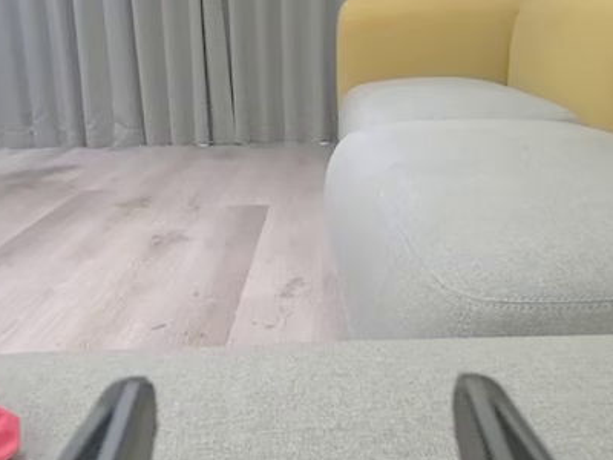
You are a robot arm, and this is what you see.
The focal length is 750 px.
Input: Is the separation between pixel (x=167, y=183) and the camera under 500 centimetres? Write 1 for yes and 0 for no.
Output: 1
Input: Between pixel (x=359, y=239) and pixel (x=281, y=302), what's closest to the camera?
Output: Between pixel (x=359, y=239) and pixel (x=281, y=302), the lens is nearest to pixel (x=359, y=239).
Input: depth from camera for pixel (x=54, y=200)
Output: From the look of it, pixel (x=54, y=200) is 264 centimetres from the camera.
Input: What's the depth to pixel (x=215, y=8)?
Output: The camera is separated from pixel (x=215, y=8) by 370 centimetres.
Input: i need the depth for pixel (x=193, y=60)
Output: Pixel (x=193, y=60) lies at roughly 375 centimetres from the camera.
